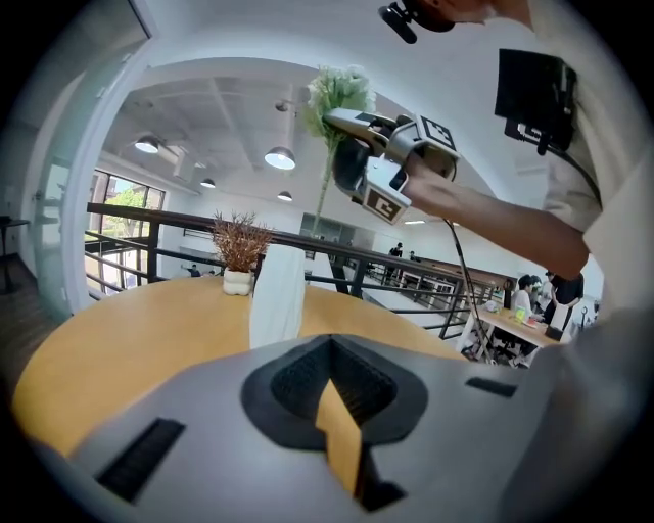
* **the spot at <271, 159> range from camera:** 208.5 centimeters.
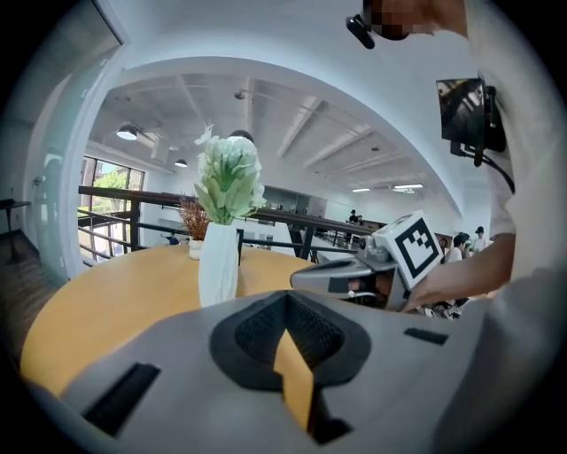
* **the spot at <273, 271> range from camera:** 50.5 centimeters.
